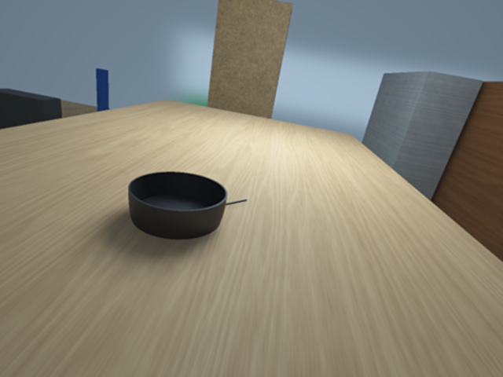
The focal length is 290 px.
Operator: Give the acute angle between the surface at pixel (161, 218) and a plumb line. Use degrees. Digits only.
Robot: 2
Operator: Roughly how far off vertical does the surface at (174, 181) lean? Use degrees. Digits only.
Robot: 3
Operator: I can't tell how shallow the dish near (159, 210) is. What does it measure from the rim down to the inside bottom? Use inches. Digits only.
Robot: 1.5
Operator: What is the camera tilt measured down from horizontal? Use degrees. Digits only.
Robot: 22
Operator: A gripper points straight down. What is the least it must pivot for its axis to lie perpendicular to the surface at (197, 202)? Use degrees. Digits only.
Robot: 1
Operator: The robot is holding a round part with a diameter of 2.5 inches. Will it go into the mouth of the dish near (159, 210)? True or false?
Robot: true
